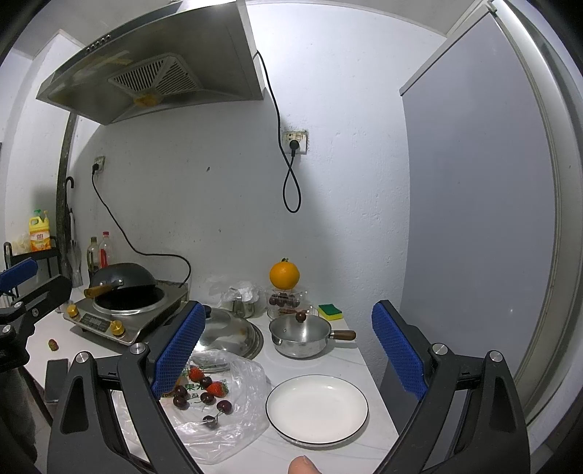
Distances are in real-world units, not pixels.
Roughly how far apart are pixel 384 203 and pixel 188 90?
92.8 cm

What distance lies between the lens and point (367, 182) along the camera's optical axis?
801 millimetres

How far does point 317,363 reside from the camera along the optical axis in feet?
1.641

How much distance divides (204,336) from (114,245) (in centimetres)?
73.4

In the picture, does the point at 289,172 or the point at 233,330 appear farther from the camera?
the point at 289,172

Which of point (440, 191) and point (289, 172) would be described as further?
point (289, 172)

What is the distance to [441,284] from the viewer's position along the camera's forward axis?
43.4 centimetres

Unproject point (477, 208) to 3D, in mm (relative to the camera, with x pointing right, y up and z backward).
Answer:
(367, 59, -318)

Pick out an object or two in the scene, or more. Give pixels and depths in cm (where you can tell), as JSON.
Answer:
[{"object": "small steel saucepan", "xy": [302, 337]}, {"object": "empty white plate", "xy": [316, 408], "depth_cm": 33.1}]

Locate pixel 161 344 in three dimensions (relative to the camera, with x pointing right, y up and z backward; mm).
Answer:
(-49, -41, -70)

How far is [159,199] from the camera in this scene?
0.823m

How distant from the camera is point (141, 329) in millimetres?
447

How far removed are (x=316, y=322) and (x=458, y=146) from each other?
57.6cm

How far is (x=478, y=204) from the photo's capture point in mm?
313

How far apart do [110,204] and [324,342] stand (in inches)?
42.81

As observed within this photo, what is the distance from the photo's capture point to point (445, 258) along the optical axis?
0.427 meters

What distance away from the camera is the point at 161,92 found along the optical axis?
0.632 m

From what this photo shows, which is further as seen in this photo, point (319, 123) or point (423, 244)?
point (319, 123)
